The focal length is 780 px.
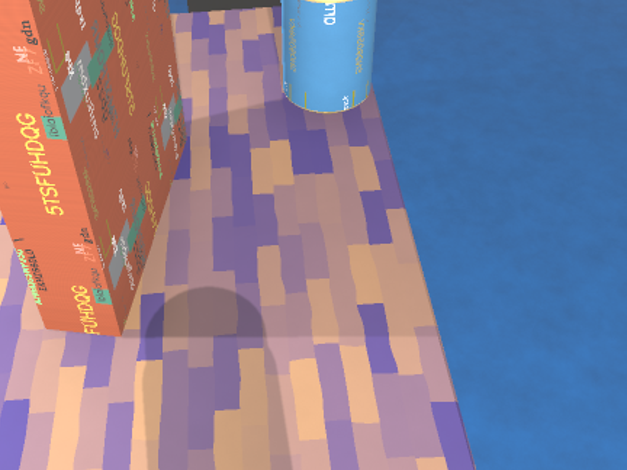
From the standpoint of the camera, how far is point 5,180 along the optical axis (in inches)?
15.45

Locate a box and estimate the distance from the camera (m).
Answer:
(57, 28), 0.343 m

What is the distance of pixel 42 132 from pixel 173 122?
209 mm

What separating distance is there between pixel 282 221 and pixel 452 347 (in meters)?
1.050

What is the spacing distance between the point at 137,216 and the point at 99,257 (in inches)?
2.82

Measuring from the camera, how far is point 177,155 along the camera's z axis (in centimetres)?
59.3

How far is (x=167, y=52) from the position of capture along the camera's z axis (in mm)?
537

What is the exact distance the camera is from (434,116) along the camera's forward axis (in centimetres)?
202.6

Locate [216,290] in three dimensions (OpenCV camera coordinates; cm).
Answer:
(-6.4, 3.7, 51.4)

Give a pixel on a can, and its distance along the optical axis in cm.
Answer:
(328, 31), 57.9 cm

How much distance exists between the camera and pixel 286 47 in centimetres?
61.2

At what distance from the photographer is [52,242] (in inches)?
16.76

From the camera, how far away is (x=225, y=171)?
59.3 cm

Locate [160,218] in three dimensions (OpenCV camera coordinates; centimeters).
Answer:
(-11.1, -1.2, 55.7)

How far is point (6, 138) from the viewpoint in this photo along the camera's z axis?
370mm
